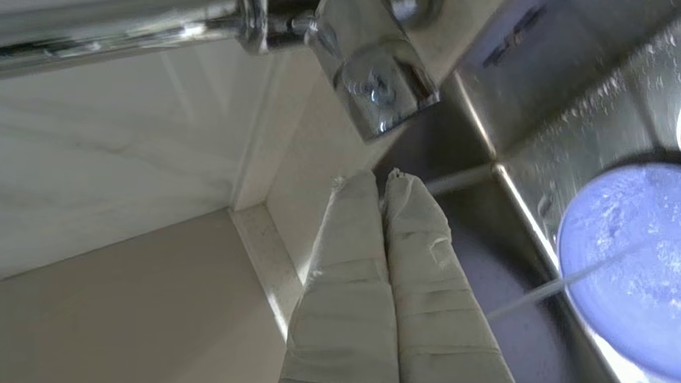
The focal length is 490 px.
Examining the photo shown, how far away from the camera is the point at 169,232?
2.023ft

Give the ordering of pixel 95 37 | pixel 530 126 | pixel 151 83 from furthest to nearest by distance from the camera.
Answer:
pixel 530 126 → pixel 151 83 → pixel 95 37

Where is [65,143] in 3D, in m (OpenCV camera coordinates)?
(-0.215, -0.037, 0.377)

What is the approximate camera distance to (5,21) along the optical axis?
0.194 metres

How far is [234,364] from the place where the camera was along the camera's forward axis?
577 millimetres

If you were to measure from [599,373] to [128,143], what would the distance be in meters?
0.529

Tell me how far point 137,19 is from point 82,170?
250 mm

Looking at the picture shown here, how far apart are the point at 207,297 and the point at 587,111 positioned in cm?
46.9

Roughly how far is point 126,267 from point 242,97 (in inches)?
11.29

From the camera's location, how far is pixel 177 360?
0.558 meters

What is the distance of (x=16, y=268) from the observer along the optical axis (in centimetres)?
52.4

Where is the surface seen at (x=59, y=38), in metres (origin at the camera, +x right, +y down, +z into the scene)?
(-0.118, -0.064, 0.204)

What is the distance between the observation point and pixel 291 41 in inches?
9.90

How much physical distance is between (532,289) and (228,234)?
38.0 cm

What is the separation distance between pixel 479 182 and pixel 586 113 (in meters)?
0.141

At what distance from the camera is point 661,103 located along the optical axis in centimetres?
40.5

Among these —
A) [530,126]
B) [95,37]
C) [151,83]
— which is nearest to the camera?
[95,37]

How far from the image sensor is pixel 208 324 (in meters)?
0.587

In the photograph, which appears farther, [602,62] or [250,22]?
[602,62]

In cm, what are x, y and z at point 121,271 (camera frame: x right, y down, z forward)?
(-26.6, 9.7, 57.8)

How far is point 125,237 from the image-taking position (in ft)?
1.938

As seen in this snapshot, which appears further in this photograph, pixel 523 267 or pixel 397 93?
pixel 523 267

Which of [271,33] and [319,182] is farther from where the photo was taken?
[319,182]
